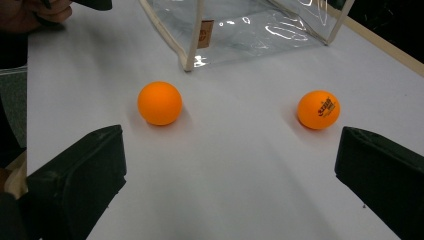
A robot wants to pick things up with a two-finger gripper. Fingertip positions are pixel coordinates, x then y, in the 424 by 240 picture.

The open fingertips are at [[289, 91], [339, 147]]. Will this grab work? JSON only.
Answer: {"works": true}

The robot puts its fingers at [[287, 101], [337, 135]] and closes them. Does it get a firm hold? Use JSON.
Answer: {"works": true}

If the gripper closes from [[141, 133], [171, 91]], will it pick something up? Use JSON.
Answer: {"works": true}

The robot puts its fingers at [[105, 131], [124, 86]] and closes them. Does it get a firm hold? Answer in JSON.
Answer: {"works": false, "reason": "misses"}

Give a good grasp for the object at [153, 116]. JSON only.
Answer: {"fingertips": [[129, 100], [189, 126]]}

